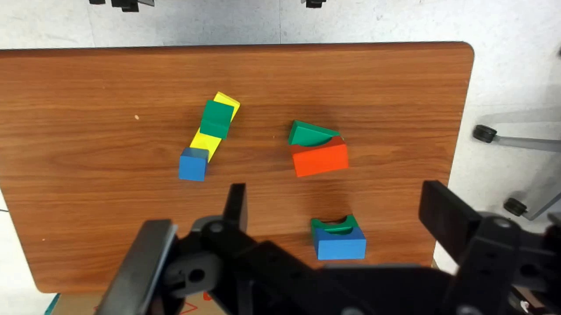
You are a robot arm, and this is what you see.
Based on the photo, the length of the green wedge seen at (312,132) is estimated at 0.047 m.
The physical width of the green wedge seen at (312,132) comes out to 0.026 m.
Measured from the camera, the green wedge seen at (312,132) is 0.384 m away.
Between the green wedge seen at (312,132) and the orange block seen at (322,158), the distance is 0.034 m.
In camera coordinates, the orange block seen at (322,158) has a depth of 0.375 m.
